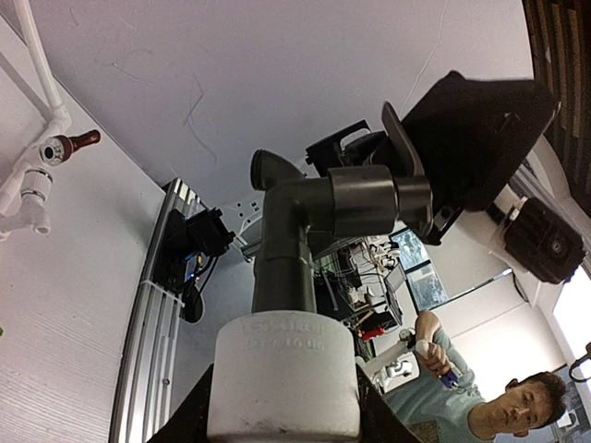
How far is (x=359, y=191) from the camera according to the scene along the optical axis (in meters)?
0.12

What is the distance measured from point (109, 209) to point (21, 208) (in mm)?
269

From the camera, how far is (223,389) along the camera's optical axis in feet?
0.20

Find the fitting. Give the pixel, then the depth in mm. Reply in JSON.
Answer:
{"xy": [281, 378], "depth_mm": 59}

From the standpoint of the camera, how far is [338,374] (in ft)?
0.21

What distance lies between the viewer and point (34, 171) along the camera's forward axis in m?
0.28

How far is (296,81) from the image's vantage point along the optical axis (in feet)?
1.97

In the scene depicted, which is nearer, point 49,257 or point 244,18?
point 49,257

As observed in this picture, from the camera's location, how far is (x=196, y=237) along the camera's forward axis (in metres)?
0.57

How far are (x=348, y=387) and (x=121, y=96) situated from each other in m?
0.69

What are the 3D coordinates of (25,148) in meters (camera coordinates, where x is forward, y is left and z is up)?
(0.386, 0.432, 0.112)

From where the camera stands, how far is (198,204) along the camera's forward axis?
799mm

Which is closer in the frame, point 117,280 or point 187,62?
point 117,280

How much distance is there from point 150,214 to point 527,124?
2.172ft

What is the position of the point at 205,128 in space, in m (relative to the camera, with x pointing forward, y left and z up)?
(0.656, 0.179, 0.191)

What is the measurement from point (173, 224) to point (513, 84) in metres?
0.66

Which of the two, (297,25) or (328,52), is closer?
(297,25)

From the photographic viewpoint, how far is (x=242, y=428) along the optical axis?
0.175 ft
